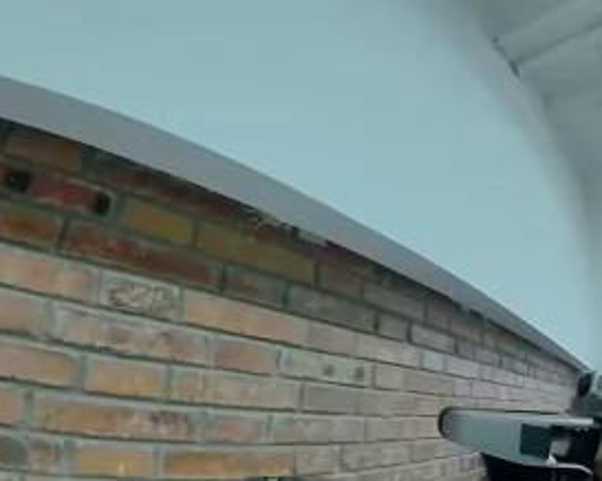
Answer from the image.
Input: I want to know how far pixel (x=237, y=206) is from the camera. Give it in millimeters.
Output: 554 millimeters
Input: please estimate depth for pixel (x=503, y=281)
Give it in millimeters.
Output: 848 millimeters
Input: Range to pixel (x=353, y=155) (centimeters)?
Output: 55.0 centimeters
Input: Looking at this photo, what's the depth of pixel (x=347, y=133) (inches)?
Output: 21.8 inches
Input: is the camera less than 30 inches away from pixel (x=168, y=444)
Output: yes
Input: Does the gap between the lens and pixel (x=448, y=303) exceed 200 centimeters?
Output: no
